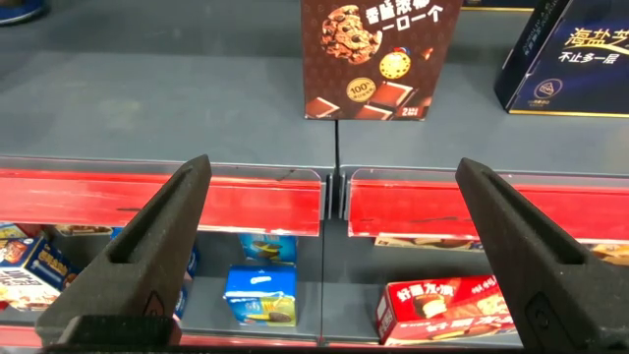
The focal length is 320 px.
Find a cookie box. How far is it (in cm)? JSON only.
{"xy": [378, 54], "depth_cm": 21.1}
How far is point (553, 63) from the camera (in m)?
0.221
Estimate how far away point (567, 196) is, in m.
0.214
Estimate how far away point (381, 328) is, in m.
0.533
